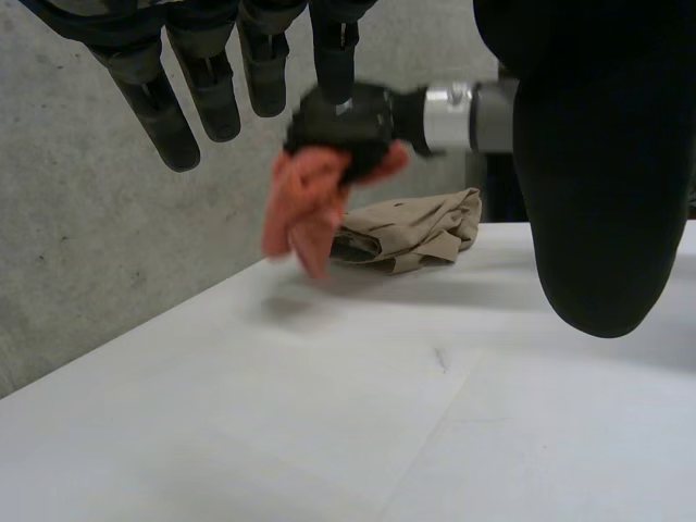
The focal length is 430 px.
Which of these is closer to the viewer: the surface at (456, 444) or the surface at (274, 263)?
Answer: The surface at (456, 444)
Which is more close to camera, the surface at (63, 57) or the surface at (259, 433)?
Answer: The surface at (259, 433)
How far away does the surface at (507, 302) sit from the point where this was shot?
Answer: About 48.7 cm
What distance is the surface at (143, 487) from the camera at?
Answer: About 33.4 cm
